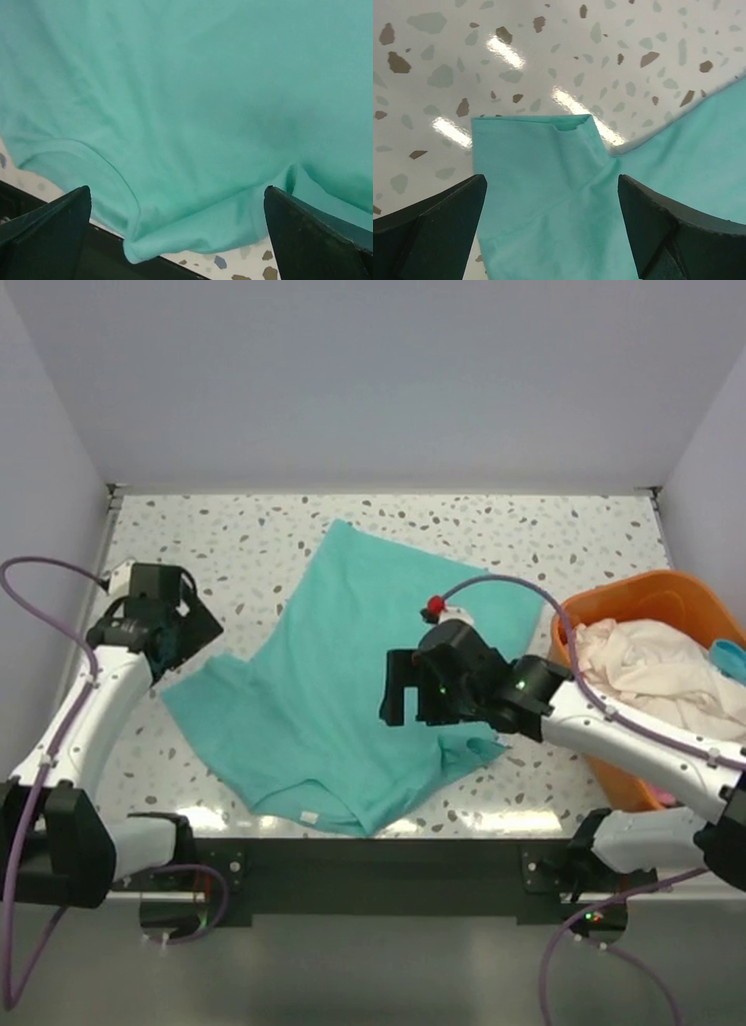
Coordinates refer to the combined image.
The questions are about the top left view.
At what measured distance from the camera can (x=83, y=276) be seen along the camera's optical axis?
0.369 m

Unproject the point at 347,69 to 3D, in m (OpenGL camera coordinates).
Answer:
(0.119, 0.052, -0.227)

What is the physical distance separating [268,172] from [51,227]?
201 mm

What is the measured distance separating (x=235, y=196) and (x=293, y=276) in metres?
0.164

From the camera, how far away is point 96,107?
1.024ft

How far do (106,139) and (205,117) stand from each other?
4.44 inches

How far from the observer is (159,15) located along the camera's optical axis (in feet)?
0.882

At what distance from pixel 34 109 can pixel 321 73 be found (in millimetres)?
299

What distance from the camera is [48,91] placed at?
331mm

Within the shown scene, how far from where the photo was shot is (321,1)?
0.736 ft

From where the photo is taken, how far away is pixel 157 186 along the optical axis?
1.005 ft

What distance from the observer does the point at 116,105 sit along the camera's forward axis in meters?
0.303

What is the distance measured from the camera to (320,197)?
23.5 cm

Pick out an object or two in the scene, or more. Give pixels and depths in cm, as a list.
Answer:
- teal cloth (189, 100): 27.5 cm

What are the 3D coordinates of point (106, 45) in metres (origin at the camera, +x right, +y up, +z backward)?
(-0.077, 0.091, -0.294)

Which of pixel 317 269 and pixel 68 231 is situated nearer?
pixel 317 269

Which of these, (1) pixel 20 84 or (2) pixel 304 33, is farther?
(1) pixel 20 84

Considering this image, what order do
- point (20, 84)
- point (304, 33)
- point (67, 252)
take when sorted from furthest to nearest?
point (20, 84) → point (304, 33) → point (67, 252)
